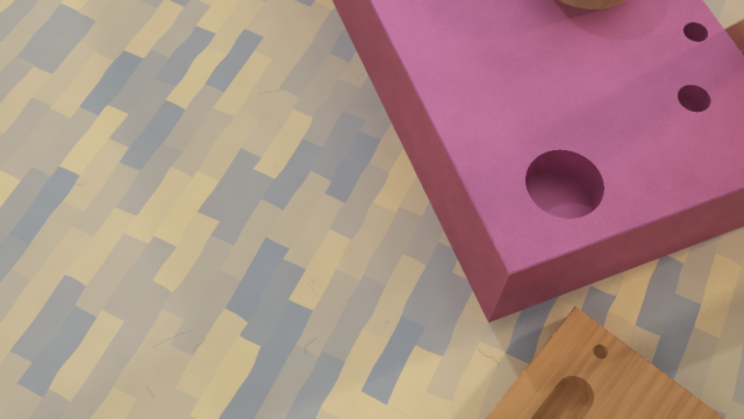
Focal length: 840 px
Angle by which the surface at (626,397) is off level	0 deg
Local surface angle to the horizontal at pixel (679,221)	90 deg
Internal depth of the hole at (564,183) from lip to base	15 millimetres
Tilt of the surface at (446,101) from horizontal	0 deg
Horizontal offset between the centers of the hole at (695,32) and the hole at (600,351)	116 millimetres
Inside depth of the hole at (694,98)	8 millimetres
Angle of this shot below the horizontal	62 deg
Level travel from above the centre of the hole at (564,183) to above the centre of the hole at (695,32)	84 millimetres
